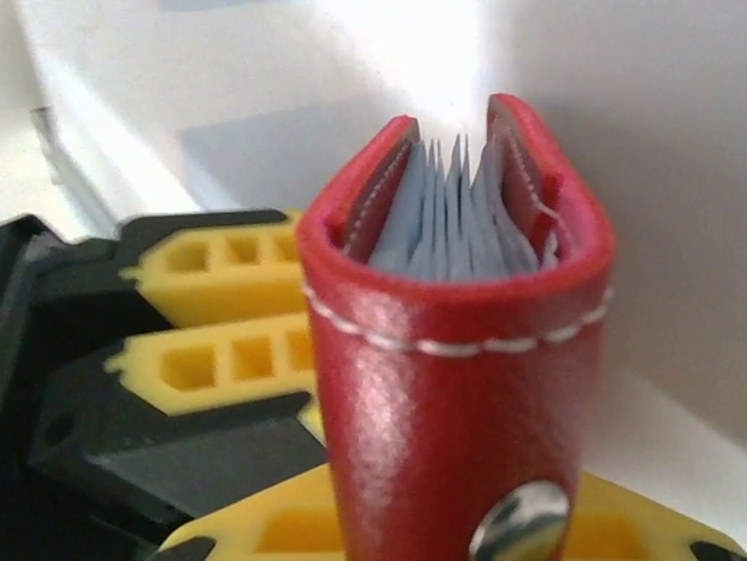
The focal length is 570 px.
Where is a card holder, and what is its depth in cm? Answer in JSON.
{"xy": [455, 289], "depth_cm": 4.2}
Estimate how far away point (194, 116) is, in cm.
22.3
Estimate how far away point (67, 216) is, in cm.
56.6
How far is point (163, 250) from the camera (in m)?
0.133
